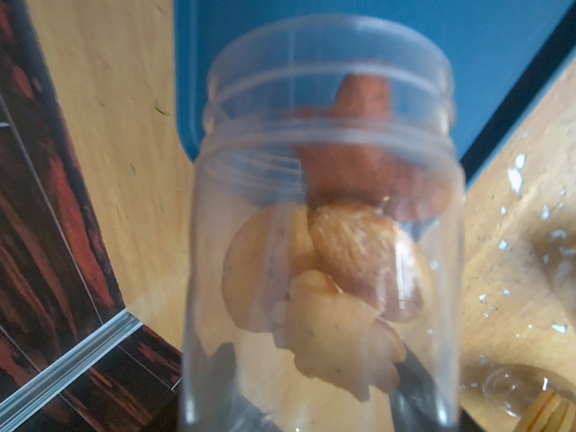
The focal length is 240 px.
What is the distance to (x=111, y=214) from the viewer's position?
366 mm

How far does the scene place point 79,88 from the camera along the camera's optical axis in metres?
0.276

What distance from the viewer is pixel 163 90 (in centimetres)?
22.1

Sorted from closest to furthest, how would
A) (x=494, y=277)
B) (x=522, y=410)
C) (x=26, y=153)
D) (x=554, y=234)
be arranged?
(x=554, y=234)
(x=494, y=277)
(x=522, y=410)
(x=26, y=153)

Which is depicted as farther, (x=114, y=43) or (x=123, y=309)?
(x=123, y=309)

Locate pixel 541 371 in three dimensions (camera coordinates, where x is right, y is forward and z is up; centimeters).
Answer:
(18.9, 16.3, -10.9)

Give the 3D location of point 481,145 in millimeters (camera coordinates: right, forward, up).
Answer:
(105, 123, 36)

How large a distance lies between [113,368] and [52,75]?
0.561 m

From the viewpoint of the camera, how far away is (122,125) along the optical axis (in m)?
0.268

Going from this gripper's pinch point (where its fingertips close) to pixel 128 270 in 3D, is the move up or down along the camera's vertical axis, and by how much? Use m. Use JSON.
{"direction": "down", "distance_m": 0.035}

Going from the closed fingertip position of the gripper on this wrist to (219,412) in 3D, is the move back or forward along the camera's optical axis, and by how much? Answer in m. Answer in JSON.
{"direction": "back", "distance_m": 0.017}

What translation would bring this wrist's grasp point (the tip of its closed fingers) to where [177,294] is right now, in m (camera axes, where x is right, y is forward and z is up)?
(-0.174, 0.288, -0.061)

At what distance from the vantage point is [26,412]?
476 millimetres

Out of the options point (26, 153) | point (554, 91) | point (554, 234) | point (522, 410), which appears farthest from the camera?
point (26, 153)

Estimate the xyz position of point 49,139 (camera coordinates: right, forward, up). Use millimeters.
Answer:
(-314, 348, 95)

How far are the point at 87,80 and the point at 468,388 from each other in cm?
45.8

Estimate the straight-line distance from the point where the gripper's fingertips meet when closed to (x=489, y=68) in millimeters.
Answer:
149

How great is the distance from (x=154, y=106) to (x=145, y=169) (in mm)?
76

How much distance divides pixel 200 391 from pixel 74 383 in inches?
27.19

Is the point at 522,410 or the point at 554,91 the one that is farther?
the point at 522,410

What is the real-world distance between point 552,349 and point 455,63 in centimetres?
19.3

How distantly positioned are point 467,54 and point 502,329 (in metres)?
0.176

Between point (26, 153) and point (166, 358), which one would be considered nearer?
point (26, 153)

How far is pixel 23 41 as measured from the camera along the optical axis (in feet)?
0.941

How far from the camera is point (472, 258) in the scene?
0.153 metres

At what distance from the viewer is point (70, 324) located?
0.482 m

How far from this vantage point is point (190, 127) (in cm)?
21.9
